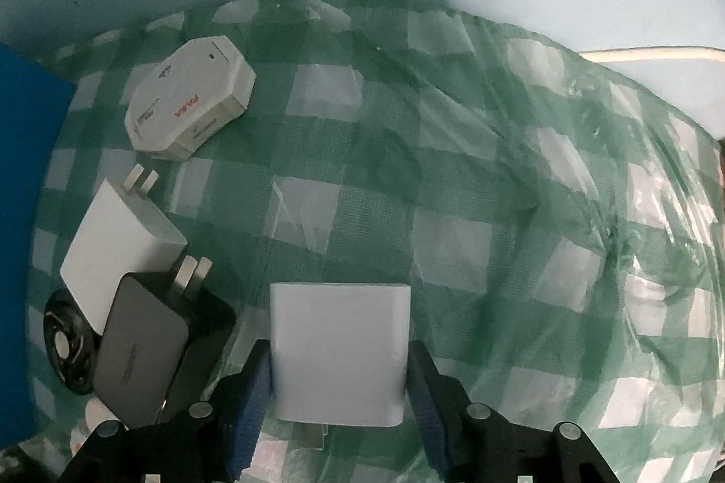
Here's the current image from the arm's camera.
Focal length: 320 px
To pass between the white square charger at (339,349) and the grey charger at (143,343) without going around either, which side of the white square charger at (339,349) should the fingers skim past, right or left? left
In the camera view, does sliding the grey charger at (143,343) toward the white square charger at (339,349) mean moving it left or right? right
